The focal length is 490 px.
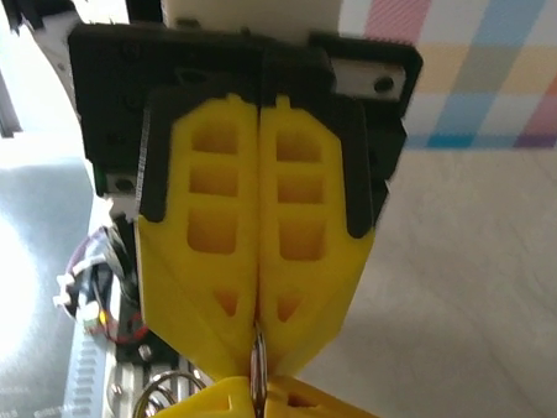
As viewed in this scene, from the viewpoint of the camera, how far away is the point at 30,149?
73.6 centimetres

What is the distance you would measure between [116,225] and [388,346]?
343 millimetres

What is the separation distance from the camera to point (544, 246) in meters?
0.718

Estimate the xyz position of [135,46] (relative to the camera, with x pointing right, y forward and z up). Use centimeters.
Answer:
(-3.7, 12.5, 4.2)

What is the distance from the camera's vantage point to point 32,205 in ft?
2.160

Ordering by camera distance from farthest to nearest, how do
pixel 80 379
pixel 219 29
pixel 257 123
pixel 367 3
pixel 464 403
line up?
pixel 367 3, pixel 464 403, pixel 80 379, pixel 219 29, pixel 257 123

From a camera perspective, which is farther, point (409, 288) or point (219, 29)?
point (409, 288)

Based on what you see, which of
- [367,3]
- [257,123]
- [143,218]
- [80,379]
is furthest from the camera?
[367,3]

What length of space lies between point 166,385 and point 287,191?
1.514ft

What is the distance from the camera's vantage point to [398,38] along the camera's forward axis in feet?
2.430

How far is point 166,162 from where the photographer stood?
10.5cm

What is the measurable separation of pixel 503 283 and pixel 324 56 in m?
0.619

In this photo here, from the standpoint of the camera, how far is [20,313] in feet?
1.797

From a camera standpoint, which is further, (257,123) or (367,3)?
(367,3)

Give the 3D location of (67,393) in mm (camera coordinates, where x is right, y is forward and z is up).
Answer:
(-223, 492, -195)

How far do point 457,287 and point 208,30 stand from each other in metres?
0.591

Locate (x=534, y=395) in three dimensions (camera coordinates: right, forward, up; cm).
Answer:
(28.9, 55.6, -21.1)

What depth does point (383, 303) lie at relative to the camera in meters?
0.619

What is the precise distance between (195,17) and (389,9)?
2.084ft

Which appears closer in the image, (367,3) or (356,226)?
(356,226)

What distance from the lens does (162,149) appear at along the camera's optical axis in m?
0.107

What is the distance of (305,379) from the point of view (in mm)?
536

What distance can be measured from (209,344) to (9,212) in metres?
0.658
